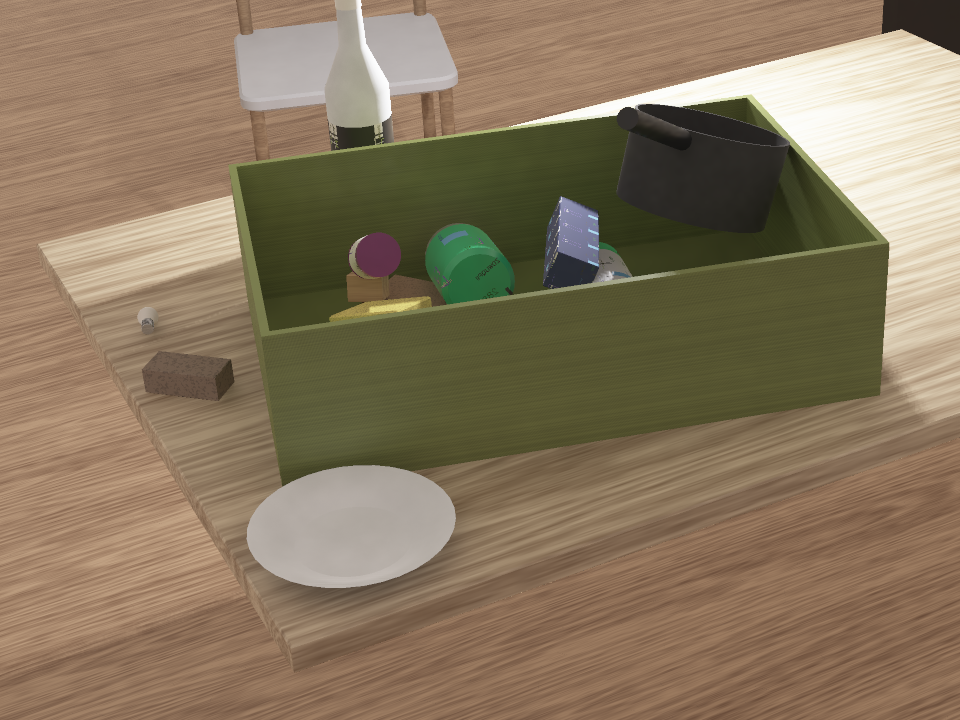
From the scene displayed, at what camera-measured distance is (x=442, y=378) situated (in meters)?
1.644

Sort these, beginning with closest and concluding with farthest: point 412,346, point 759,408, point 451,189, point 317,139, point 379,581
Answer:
point 379,581
point 412,346
point 759,408
point 451,189
point 317,139

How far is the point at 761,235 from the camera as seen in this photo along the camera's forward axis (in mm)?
2026

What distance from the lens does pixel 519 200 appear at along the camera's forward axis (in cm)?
200.8

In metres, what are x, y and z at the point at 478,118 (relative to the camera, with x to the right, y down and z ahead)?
(-0.004, -0.620, 4.509)

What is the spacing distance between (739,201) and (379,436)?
1.523 ft

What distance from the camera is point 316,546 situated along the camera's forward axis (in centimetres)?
158.4

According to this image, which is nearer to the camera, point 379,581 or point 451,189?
point 379,581

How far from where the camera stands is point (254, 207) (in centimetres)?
194.8

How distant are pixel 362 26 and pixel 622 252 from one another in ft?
1.308

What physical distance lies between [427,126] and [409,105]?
2.191 ft

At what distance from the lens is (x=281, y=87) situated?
11.521 ft

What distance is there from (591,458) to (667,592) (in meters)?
1.138

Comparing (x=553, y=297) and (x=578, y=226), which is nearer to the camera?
(x=553, y=297)

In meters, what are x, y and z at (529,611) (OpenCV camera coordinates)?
(0.078, 0.395, 2.756)

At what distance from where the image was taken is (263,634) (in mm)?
2747

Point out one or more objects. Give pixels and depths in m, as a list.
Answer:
- plate (351, 526): 1.608 m
- box (571, 245): 1.772 m

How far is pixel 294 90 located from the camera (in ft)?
11.460
